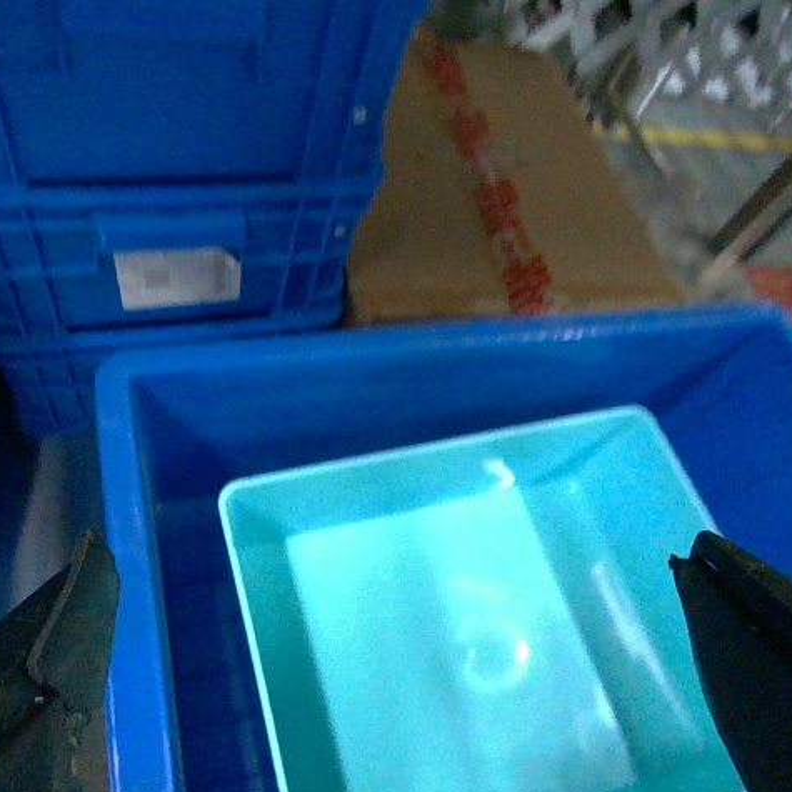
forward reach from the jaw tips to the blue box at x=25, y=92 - 343 mm
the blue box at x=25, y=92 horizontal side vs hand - left
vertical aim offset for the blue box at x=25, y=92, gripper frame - up 34 mm
